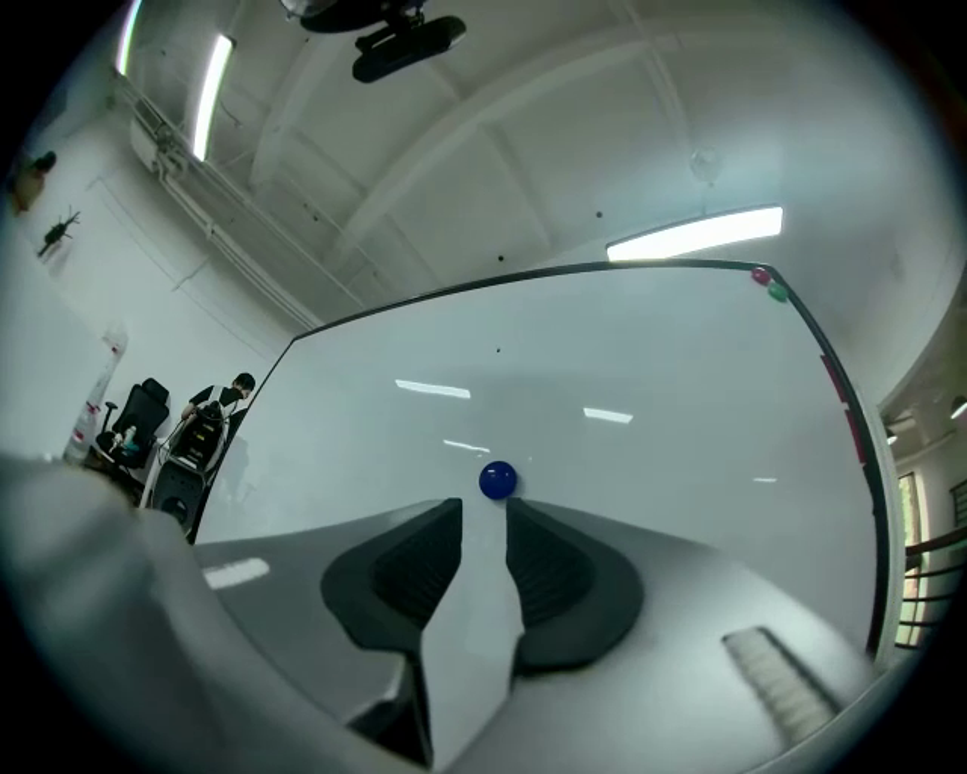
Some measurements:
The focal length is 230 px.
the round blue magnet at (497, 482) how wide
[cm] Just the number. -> 2.9
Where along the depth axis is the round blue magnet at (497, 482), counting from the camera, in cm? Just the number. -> 16.3
